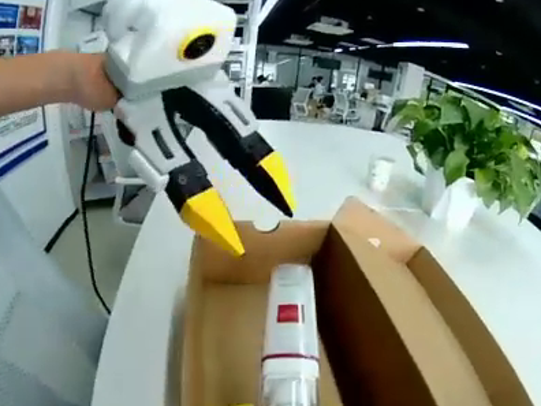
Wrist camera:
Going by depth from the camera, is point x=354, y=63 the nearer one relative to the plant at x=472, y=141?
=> nope
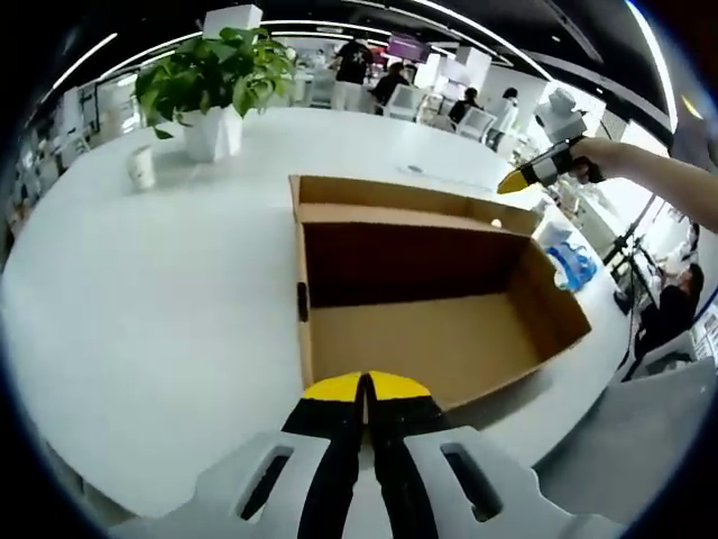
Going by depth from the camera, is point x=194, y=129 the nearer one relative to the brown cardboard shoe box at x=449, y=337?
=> nope
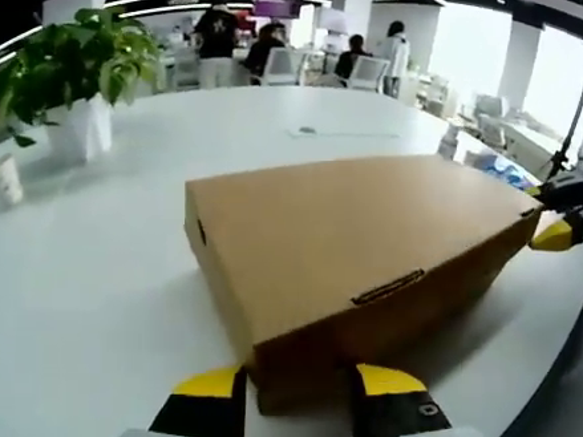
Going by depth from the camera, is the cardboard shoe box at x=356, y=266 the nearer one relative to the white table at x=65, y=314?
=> yep
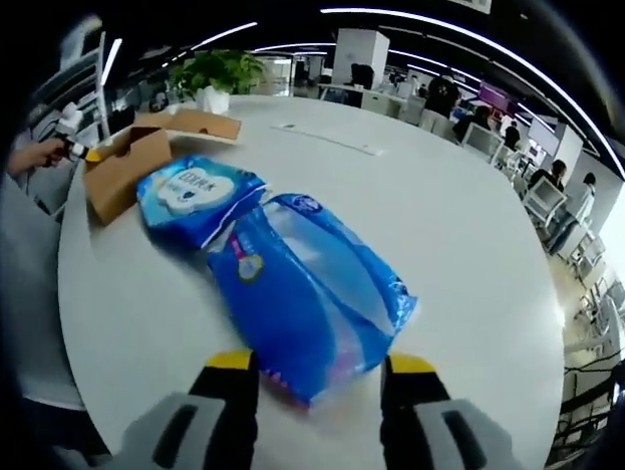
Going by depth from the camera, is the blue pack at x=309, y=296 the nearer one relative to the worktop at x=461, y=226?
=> yep
